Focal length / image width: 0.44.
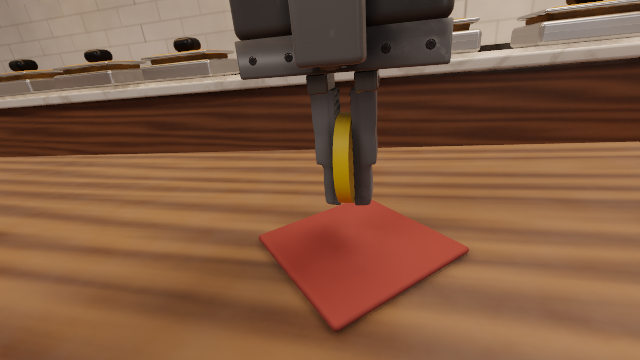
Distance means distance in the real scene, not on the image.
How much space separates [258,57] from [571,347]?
0.20 m

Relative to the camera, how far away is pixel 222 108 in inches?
46.39

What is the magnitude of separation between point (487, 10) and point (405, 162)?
1.57 m

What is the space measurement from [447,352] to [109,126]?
1602 millimetres

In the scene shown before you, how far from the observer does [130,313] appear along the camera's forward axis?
6.91 inches

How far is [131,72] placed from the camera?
1.42 meters

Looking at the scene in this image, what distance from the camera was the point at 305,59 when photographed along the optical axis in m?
0.14

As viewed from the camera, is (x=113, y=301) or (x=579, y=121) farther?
(x=579, y=121)

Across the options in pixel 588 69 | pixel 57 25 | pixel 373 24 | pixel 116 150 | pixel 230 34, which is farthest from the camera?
pixel 57 25

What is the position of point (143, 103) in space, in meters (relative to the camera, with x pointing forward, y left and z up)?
(1.251, 0.746, 0.323)

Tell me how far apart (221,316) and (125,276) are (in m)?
0.09

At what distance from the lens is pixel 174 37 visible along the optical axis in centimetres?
190.5

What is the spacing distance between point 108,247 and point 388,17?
0.27 m

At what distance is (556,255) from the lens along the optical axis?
18.9cm

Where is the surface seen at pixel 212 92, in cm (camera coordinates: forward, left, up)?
(116.6, 42.4, 34.5)

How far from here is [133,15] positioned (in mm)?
1910

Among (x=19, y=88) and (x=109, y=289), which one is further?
(x=19, y=88)

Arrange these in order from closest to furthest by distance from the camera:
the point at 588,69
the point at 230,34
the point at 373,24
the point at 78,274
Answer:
the point at 373,24
the point at 78,274
the point at 588,69
the point at 230,34

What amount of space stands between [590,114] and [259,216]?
111.7cm

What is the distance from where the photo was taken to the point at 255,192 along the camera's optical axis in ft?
1.08

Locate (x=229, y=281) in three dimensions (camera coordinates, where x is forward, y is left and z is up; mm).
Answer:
(194, 59, -67)

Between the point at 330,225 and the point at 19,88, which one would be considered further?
the point at 19,88

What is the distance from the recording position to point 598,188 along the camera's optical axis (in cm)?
26.6
